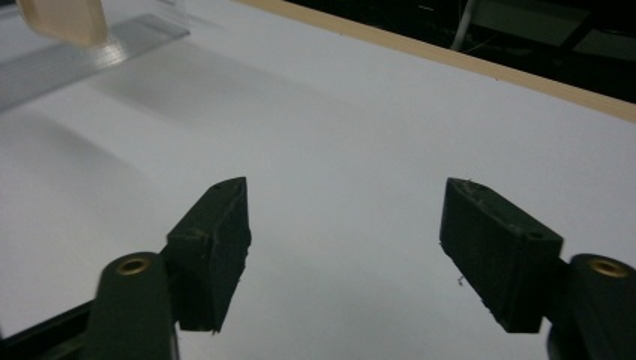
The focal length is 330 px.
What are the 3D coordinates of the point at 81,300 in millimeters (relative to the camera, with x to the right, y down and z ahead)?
(-132, 68, 182)

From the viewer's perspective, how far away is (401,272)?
202 mm

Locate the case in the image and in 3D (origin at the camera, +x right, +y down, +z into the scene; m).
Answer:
(65, 20), at (-0.174, -0.111, 0.223)

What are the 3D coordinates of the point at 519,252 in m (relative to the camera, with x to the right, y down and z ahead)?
(0.043, 0.015, 0.068)

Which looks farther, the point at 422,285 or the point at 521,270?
the point at 422,285

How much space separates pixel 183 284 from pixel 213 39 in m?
0.404

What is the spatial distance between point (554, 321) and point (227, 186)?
0.084 metres

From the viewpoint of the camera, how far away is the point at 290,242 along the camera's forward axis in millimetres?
214

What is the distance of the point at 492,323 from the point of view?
183 millimetres

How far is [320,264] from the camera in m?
0.204

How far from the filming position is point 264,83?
0.343 m

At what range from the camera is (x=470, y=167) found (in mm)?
267

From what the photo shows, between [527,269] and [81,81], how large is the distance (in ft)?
1.336

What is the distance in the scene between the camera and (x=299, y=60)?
1.237 ft

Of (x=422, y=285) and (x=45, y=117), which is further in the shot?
(x=45, y=117)

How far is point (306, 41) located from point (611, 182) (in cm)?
34.4

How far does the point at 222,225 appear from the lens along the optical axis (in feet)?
0.251

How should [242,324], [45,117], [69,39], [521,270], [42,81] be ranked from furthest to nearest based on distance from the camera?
1. [42,81]
2. [45,117]
3. [69,39]
4. [242,324]
5. [521,270]
